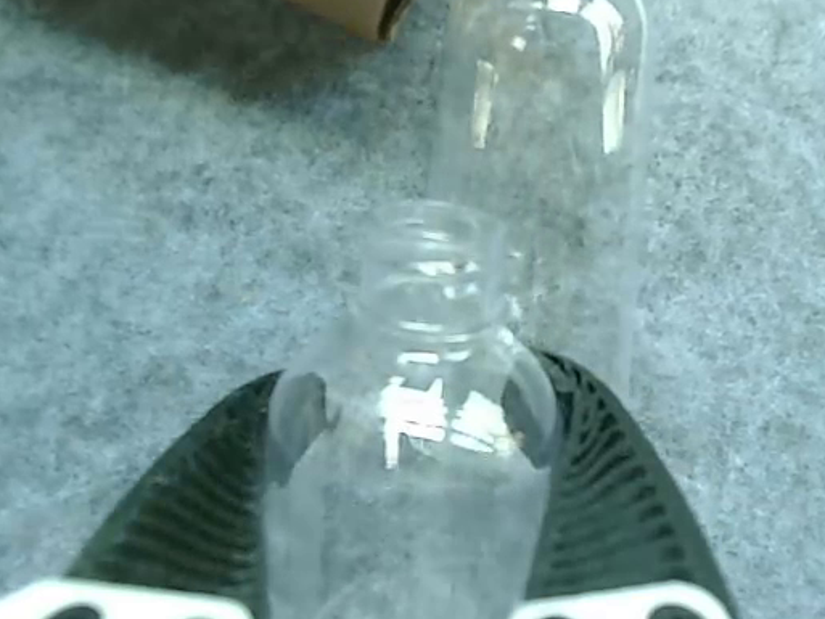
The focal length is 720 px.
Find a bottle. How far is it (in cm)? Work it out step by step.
Location: (539, 147)
Edges: (440, 122), (644, 134)
Span in the image = sqrt((644 - 440)^2 + (134 - 122)^2) = 204 px
Actual span ≈ 4.6 cm
Distance from the camera = focal length * actual span / span in the image = 720 * 4.6 / 204 = 16.2 cm
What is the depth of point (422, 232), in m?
0.147
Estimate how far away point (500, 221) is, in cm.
15.8
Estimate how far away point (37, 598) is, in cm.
6.9
